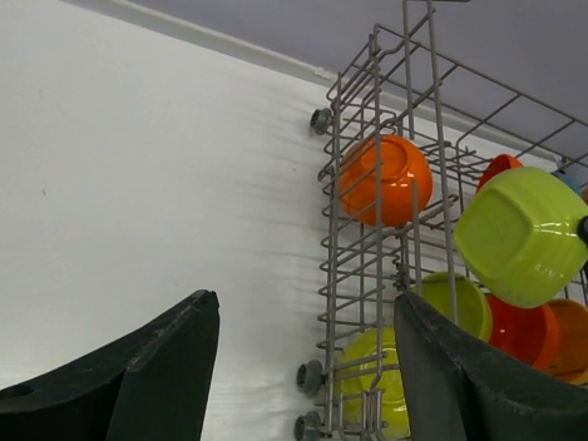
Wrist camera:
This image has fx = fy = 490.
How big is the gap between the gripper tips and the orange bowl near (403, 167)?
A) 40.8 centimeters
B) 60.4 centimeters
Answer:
A)
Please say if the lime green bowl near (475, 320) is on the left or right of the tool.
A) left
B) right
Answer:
B)
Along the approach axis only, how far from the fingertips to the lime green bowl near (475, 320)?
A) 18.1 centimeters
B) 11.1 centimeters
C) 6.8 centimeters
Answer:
A)
